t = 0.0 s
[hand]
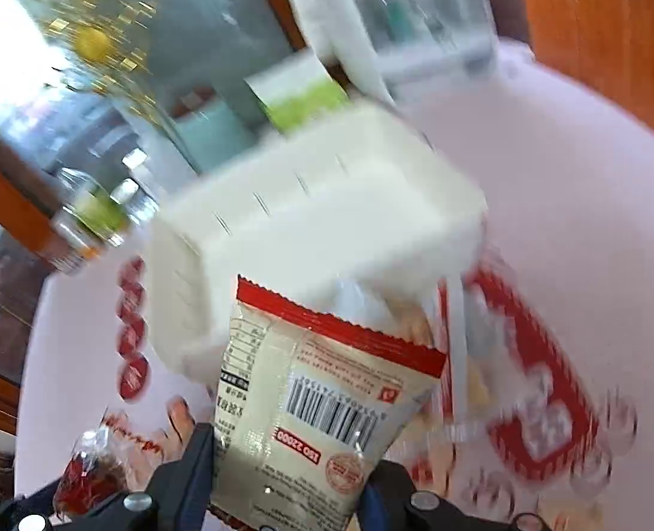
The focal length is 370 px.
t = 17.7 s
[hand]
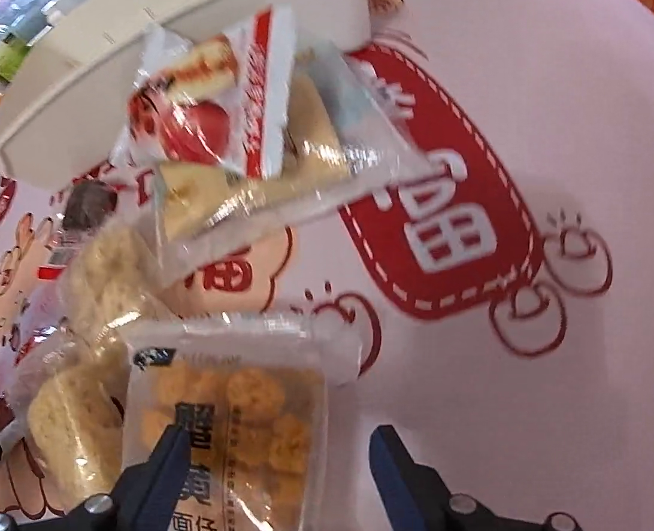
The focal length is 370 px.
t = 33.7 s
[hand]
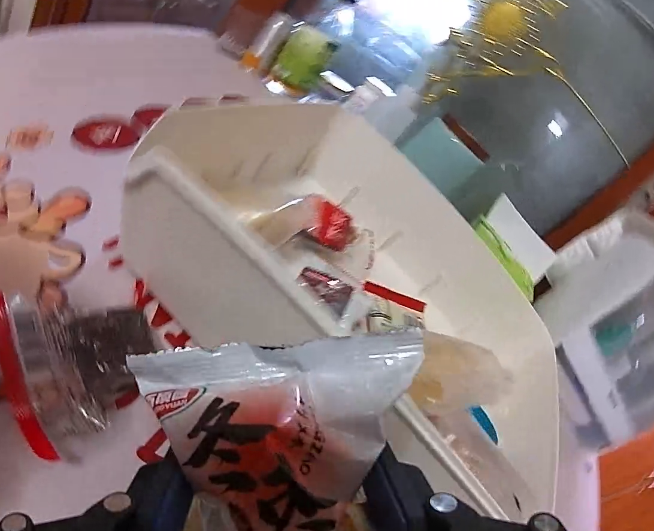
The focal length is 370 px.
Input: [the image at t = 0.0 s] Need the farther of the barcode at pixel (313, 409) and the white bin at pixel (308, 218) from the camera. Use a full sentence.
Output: In terms of distance to the camera, between the barcode at pixel (313, 409) and the white bin at pixel (308, 218) the larger belongs to the white bin.
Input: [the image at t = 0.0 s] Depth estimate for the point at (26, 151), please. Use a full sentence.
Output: Judging by eye, the point at (26, 151) is 0.499 m from the camera.
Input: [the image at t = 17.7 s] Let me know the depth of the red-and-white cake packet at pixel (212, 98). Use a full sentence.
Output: The range from the camera to the red-and-white cake packet at pixel (212, 98) is 0.148 m.
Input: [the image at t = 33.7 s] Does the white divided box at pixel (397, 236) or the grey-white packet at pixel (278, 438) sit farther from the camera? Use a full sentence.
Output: Of the pair the white divided box at pixel (397, 236) and the grey-white packet at pixel (278, 438), the one farther out is the white divided box.
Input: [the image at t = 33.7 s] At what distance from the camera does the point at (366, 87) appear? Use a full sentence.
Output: The camera sees the point at (366, 87) at a depth of 0.504 m.
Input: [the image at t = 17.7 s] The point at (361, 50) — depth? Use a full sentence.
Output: The camera is separated from the point at (361, 50) by 0.235 m.
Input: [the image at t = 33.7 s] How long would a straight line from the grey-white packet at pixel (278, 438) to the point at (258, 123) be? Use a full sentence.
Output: As the crow flies, the grey-white packet at pixel (278, 438) to the point at (258, 123) is 0.219 m.
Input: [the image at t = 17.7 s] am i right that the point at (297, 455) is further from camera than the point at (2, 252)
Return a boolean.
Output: false
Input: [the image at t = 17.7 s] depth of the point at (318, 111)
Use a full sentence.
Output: Looking through the camera, the point at (318, 111) is about 0.179 m away.
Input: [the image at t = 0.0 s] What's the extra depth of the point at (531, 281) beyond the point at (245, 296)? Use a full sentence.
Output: Behind the point at (245, 296), at a greater camera distance, sits the point at (531, 281), by 0.212 m.
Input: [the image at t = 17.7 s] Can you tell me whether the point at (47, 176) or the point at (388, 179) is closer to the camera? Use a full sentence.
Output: Comparing the point at (47, 176) and the point at (388, 179), the smaller distance from the camera belongs to the point at (388, 179).
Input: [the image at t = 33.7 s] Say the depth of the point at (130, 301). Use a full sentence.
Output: The distance from the camera to the point at (130, 301) is 0.180 m.
